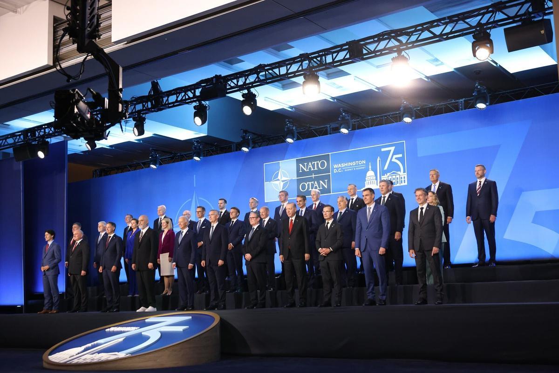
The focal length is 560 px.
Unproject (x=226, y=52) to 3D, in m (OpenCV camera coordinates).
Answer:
(-0.64, -1.61, 6.73)

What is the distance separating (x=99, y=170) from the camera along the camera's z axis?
48.3 ft

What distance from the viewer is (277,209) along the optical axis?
8.63 metres

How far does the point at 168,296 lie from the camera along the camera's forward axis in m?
8.75

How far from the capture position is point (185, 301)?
800cm

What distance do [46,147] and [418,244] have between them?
24.6 feet

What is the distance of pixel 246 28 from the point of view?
607cm

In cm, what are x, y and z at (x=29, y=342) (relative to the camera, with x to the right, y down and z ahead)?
(-397, 248, 887)

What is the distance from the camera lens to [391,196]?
747cm

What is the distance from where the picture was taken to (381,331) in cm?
596

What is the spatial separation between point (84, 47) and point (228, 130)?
795 cm

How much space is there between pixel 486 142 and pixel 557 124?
1.12 meters

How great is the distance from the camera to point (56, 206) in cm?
1186

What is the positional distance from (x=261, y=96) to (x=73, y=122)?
21.0ft

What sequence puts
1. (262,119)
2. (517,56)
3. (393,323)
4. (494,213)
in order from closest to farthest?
(393,323), (494,213), (517,56), (262,119)

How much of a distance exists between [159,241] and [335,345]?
11.9ft

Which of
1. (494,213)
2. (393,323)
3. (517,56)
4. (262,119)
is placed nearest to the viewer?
(393,323)

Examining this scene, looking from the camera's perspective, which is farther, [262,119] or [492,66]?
[262,119]

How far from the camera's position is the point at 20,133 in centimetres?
1078

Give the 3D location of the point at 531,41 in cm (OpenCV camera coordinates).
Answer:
(273, -157, 606)

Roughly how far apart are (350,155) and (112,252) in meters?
4.63

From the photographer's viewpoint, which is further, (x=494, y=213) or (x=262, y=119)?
(x=262, y=119)

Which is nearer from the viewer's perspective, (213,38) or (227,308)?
(213,38)
